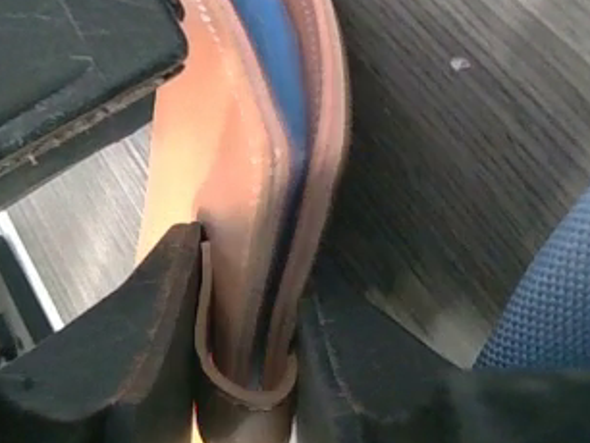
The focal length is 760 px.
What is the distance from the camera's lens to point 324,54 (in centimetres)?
11.5

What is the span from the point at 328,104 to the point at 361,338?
0.037 metres

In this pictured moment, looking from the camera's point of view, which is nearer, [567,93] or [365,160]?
[567,93]

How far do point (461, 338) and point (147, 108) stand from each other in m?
0.081

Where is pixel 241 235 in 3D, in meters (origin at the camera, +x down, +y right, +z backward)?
(0.002, -0.008, -0.112)

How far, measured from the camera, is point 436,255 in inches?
5.18

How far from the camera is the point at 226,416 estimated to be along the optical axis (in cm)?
11.5

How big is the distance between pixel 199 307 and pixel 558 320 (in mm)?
51

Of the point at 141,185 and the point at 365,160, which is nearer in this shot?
the point at 365,160

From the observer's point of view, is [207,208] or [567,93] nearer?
[567,93]

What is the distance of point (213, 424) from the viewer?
11.7 centimetres

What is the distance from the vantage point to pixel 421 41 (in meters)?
0.119

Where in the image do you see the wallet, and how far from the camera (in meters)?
(257, 56), 0.115 meters

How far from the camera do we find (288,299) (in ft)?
0.373

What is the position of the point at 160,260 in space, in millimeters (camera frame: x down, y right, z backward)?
(6, -21, -121)

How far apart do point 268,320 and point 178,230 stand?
31 millimetres

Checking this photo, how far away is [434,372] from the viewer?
0.272 feet

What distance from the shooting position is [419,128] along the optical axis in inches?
4.94
